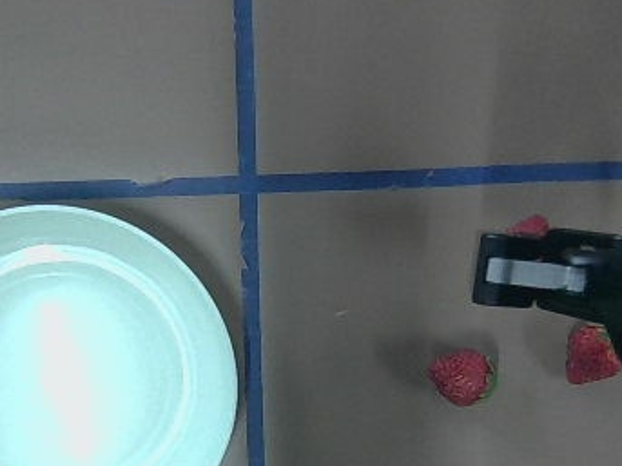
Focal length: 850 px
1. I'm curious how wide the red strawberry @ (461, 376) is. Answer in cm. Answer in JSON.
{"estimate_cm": 3}
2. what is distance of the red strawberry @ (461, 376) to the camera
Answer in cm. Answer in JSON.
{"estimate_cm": 46}
